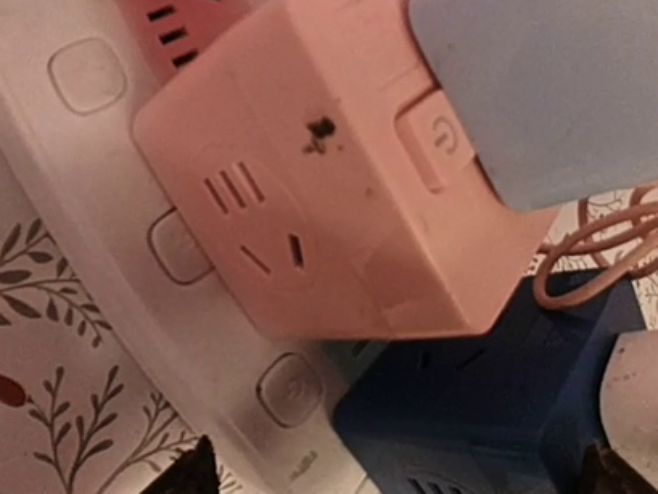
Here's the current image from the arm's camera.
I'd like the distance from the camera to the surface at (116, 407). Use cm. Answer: 12.8cm
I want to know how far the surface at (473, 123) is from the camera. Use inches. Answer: 3.2in
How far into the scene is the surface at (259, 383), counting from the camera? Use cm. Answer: 12.1cm
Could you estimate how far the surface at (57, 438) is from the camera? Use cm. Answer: 11.7cm
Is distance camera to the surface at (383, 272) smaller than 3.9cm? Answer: no
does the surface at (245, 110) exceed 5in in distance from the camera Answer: no
